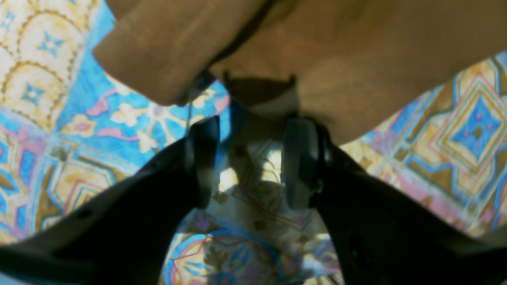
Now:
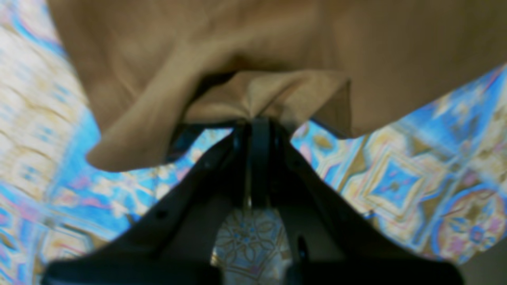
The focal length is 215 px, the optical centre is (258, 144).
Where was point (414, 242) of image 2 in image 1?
[481, 196]
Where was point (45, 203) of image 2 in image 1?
[51, 129]
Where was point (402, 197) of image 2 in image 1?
[483, 144]
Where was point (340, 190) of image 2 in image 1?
[412, 133]
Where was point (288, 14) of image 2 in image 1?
out of view
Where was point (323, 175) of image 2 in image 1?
[397, 111]
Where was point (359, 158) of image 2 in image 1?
[444, 94]
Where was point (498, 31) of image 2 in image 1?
out of view
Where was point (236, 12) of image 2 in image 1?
out of view
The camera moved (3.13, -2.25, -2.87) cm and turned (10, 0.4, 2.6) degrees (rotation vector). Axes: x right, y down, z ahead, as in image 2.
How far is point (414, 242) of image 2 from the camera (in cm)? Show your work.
Match in image 1: (481, 196)
Lens distortion: small
Without the rotation = (481, 196) rotated by (-10, -0.4, -2.6) degrees = (493, 226)
Shift in x = 493 - 414 = 79 px
Pixels from centre = 493 - 258 = 235 px
Depth = (focal length · move right - pixels from centre · move ahead) / shift = (215 · 3.13 - 235 · (-2.87)) / 79 = (672.95 - (-674.45)) / 79 = 1347.4 / 79 = 17.1 cm
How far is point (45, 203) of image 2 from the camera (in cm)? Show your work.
Match in image 1: (51, 129)
Lens distortion: small
Without the rotation = (51, 129) rotated by (-10, -0.4, -2.6) degrees = (47, 176)
Shift in y = 176 - 203 = -27 px
Pixels from centre = 176 - 144 = 32 px
Depth = (focal length · move down - pixels from centre · move ahead) / shift = (215 · (-2.25) - 32 · (-2.87)) / (-27) = (-483.75 - (-91.84)) / (-27) = -391.91 / (-27) = 14.5 cm
